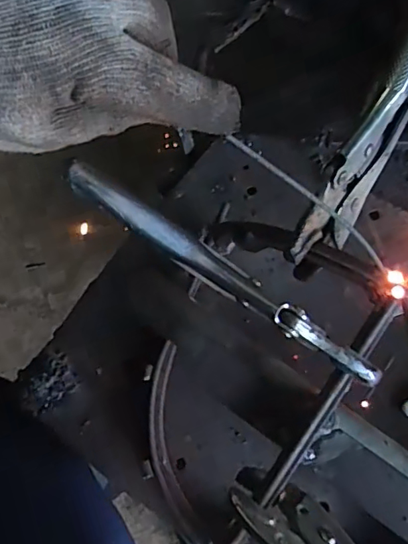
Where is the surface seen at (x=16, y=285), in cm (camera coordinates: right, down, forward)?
(-46.0, 3.3, 130.2)

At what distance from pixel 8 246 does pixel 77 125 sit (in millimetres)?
1189

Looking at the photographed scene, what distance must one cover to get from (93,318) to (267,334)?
0.425 ft

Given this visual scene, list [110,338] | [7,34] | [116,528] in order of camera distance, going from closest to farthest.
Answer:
[7,34] < [116,528] < [110,338]

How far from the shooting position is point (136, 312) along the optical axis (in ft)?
1.297

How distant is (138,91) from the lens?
0.197m

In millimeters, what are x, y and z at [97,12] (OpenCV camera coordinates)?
(-37, -91, 181)

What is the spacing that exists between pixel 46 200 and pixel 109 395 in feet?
3.361

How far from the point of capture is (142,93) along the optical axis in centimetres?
19.8

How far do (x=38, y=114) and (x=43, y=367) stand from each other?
238mm

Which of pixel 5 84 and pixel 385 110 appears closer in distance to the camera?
pixel 5 84

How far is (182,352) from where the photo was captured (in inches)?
15.14

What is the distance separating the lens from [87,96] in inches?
7.52

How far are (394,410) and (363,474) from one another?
0.109 meters

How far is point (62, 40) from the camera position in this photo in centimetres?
17.3

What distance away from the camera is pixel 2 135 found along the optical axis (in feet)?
0.661

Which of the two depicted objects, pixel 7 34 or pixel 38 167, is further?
pixel 38 167

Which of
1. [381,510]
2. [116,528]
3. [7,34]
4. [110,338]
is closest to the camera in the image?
[7,34]

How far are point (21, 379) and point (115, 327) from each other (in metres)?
0.077

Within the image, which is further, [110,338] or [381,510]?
[110,338]

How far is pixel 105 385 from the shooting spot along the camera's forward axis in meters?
0.386

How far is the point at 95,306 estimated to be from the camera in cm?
39.8

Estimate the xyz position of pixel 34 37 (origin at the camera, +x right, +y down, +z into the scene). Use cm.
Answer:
(-5.5, -7.7, 17.0)
